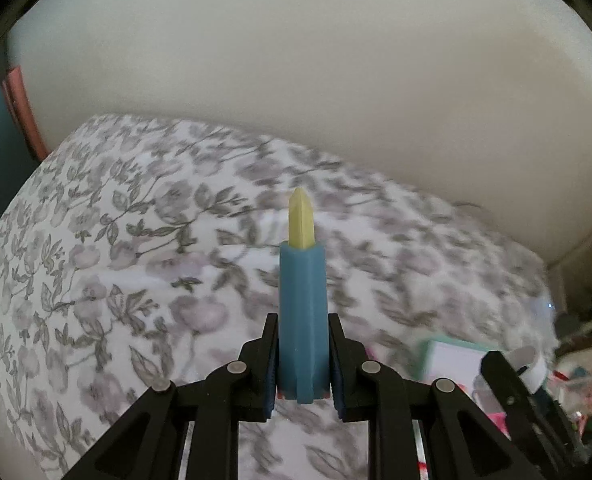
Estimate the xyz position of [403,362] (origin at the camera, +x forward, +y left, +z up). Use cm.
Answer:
(23.9, -12.3, -13.8)

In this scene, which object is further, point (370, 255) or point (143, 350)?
point (370, 255)

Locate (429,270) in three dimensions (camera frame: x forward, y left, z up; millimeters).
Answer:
(308, -186, -40)

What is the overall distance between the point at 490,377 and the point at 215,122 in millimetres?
560

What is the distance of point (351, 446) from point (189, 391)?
218 millimetres

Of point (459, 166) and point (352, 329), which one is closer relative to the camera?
point (352, 329)

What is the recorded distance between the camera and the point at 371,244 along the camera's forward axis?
31.9cm

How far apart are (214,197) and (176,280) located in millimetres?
133

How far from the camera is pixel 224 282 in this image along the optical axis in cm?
26.7

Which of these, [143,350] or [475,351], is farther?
[475,351]

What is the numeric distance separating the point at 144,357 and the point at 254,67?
45.7 cm

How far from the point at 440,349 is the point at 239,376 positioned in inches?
10.91

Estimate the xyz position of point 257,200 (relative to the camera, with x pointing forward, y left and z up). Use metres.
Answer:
(0.339, 0.053, 0.056)

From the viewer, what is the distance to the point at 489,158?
324 mm

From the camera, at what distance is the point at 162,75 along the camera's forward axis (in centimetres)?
38.7

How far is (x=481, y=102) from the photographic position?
0.263m

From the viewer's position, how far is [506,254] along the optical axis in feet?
1.160

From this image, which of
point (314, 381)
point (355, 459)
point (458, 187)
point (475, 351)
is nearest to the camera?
point (314, 381)

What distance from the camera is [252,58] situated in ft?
1.107

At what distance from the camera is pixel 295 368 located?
0.083 m

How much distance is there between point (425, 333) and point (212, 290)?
26.0 cm

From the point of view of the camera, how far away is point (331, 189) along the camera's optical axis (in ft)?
1.201

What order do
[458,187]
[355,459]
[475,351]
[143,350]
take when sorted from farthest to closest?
[458,187], [475,351], [143,350], [355,459]
